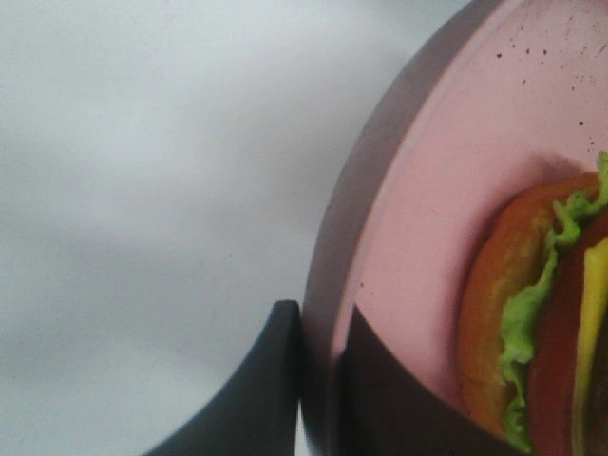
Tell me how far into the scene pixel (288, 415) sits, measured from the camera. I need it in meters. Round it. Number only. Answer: 0.07
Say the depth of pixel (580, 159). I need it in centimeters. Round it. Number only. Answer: 16
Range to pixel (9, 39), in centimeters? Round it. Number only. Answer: 17
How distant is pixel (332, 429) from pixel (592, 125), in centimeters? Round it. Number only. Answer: 13
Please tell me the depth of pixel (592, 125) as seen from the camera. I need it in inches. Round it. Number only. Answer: 6
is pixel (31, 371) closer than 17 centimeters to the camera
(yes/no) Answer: no
